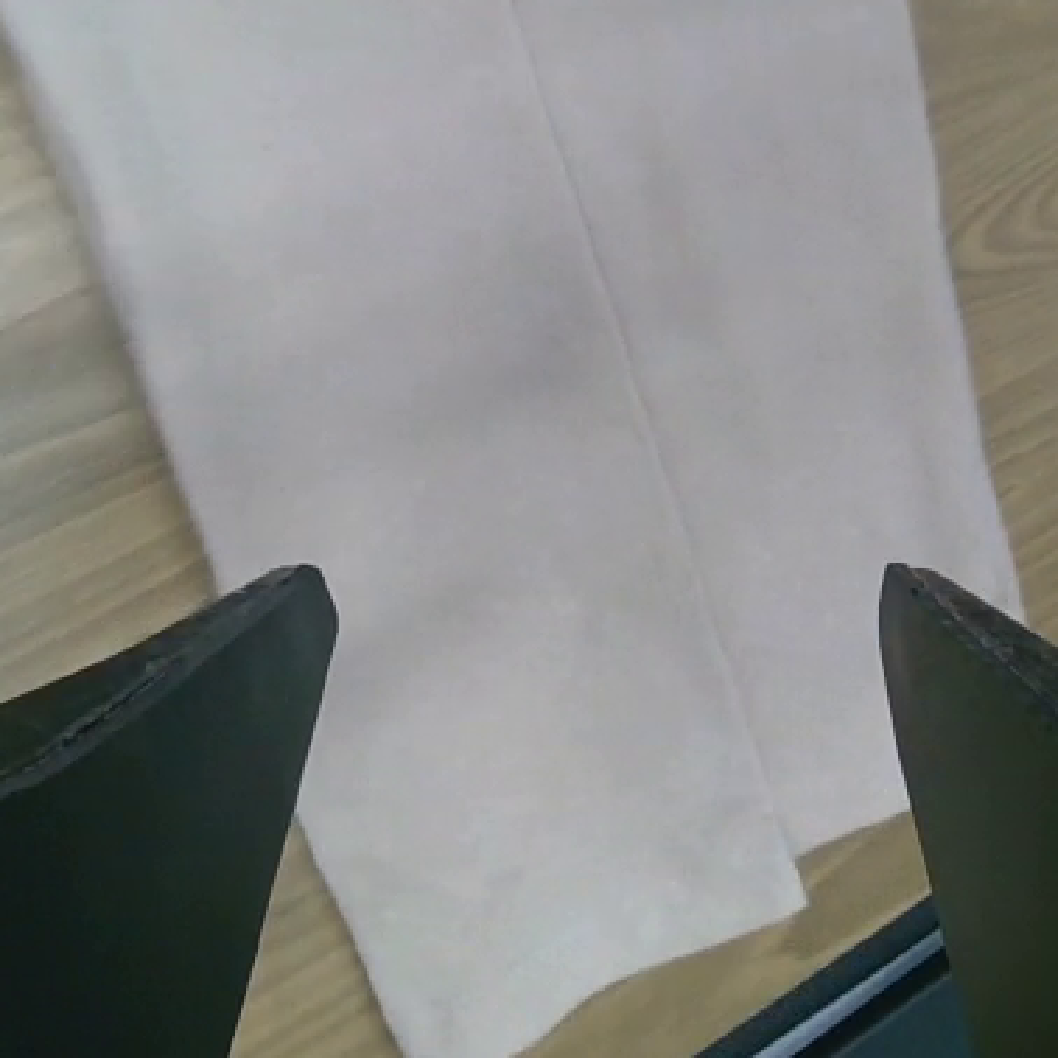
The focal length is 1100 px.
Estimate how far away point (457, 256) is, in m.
0.27
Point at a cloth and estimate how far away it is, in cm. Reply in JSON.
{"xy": [516, 242], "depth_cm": 27.0}
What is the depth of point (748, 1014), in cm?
32.7
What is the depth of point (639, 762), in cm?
30.0
